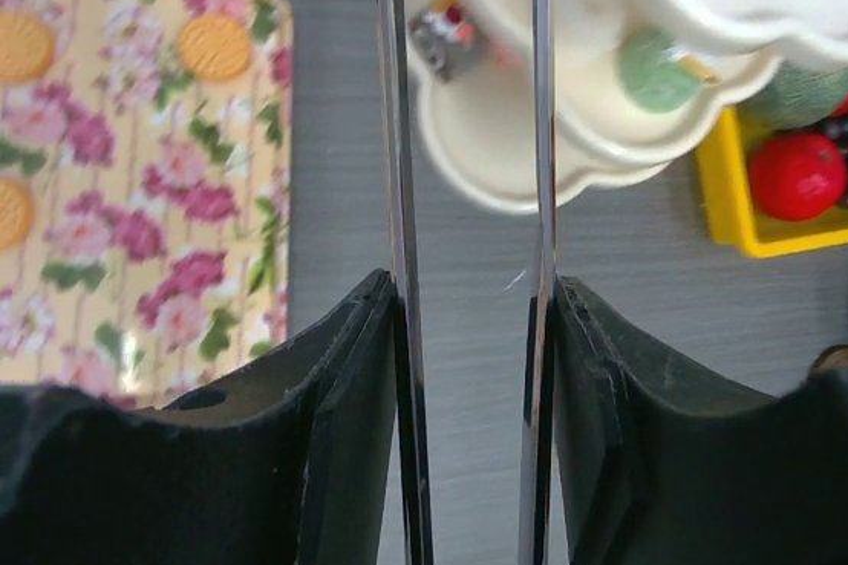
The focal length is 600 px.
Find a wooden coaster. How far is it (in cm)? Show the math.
Location: (216, 40)
Opposite edges: (178, 48), (251, 48)
Size in the image = 251 - 178 = 73 px
Physical size ~ 4.9 cm
Depth = focal length * physical size / size in the image = 600 * 4.9 / 73 = 40.3 cm
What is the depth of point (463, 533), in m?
0.448
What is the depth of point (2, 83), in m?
0.387
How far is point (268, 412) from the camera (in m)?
0.062
